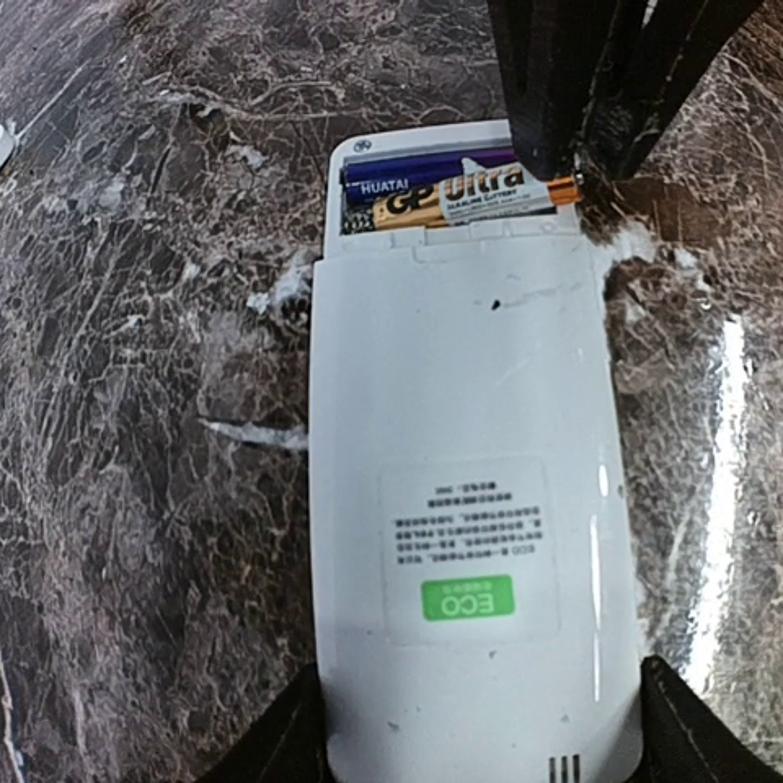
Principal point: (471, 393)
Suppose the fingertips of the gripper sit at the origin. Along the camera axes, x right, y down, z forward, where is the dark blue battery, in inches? -0.9, -3.9, 0.8
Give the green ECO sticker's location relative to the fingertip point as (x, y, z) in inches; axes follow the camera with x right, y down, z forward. 0.0, -0.9, -0.3
